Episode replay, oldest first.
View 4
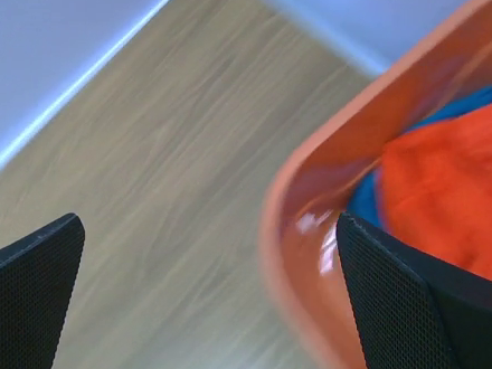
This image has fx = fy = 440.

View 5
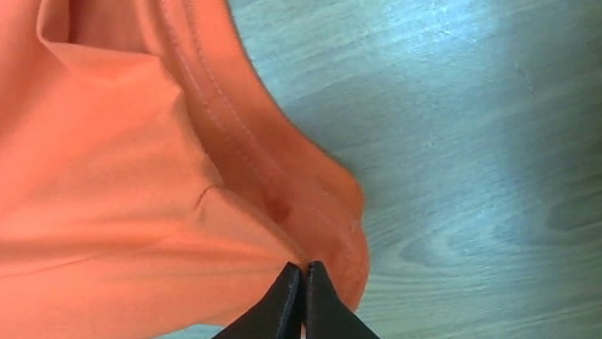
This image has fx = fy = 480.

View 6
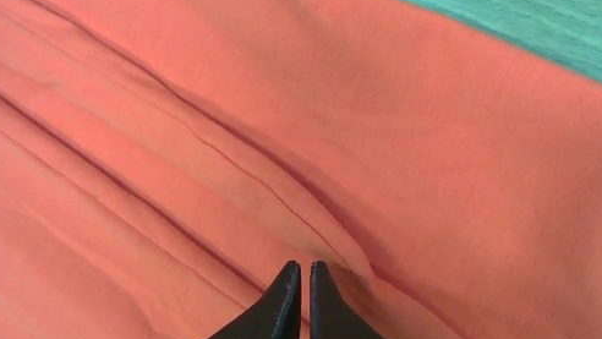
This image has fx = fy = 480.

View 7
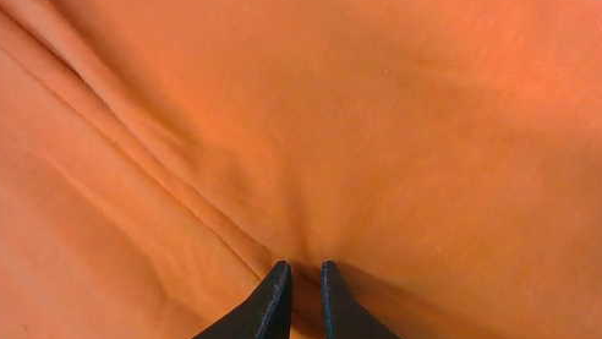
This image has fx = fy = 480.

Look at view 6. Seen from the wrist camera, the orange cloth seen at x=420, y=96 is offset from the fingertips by 1.4 inches right.
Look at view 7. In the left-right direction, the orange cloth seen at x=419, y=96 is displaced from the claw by 1.3 inches right.
